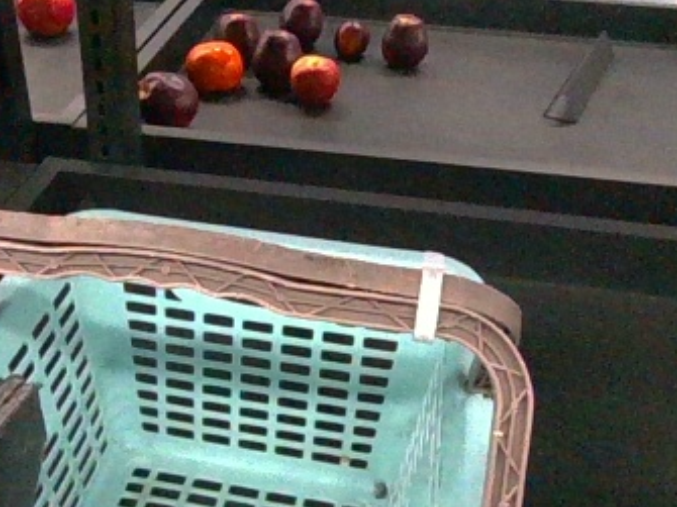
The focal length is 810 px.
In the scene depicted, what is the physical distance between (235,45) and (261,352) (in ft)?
2.79

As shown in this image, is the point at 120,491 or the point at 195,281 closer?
the point at 195,281

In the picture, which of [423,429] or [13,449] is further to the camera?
[423,429]

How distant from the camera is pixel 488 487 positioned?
302mm

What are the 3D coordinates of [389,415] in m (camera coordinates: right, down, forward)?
(0.035, 0.112, 0.569)

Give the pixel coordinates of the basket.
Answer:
(443,499)

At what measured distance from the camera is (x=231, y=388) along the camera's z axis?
1.902 feet

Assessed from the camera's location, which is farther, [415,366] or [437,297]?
[415,366]

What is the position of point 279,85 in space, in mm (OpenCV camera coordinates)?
(-91, -260, 1242)

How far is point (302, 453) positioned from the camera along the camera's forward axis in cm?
60.1

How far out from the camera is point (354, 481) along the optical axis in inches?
23.63

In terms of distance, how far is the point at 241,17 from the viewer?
130.3cm

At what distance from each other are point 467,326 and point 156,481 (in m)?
0.37

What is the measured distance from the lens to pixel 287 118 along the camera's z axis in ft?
3.86

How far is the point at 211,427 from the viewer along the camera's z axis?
60.1 centimetres

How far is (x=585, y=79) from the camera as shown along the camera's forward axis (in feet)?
4.28

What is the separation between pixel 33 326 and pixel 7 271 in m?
0.18

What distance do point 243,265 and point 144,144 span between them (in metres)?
0.69
